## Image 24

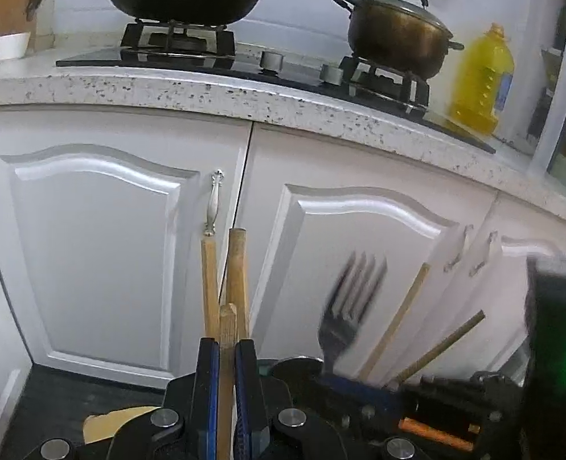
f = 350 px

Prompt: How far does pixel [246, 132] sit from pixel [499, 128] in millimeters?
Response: 1073

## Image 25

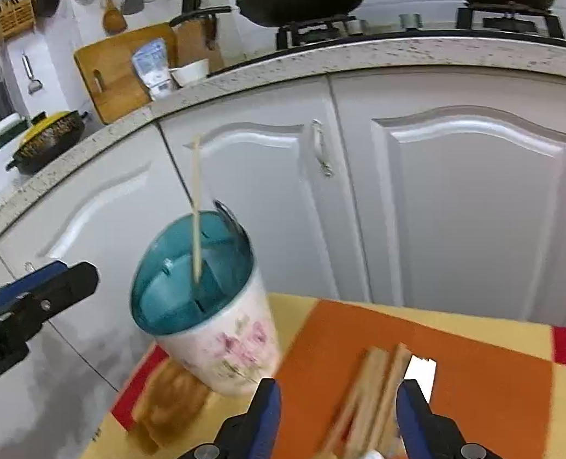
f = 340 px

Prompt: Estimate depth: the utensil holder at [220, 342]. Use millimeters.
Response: 250

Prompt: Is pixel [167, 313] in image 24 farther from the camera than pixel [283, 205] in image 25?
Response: no

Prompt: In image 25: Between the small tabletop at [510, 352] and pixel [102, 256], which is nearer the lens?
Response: small tabletop at [510, 352]

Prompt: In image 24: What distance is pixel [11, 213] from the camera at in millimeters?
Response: 467

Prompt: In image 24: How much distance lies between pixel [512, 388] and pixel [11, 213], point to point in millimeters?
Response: 682

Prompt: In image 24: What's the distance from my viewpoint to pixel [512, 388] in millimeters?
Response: 159

